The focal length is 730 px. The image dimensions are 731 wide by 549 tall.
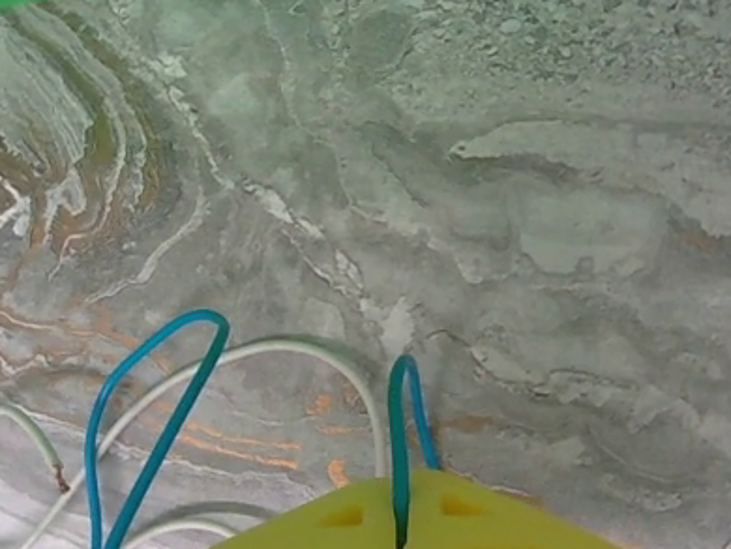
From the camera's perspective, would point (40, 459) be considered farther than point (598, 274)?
Yes

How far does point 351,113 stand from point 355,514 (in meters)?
0.07

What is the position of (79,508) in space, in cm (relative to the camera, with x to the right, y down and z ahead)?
(-5.4, 4.5, 14.4)

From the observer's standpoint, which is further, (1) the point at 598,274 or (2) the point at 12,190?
(2) the point at 12,190

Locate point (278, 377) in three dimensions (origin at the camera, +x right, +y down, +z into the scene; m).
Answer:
(-0.016, 0.019, 0.135)

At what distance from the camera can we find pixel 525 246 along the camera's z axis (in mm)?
126

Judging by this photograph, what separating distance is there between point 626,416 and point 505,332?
0.03m

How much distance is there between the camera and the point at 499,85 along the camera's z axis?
126 mm

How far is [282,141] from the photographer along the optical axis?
0.13m

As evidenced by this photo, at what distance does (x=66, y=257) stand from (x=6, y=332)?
1.9 cm

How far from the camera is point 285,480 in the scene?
136 millimetres

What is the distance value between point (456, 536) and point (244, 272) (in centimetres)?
7.4

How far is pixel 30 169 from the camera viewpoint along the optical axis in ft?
0.47

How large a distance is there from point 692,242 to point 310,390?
0.07 metres

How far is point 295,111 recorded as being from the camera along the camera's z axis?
0.438ft

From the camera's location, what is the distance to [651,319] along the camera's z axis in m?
0.12

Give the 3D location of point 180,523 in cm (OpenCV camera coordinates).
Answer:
(-3.4, 4.6, 13.9)

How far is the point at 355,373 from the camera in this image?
0.434 feet

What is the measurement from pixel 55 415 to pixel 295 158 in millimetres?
68

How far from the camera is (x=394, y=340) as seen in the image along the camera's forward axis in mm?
131
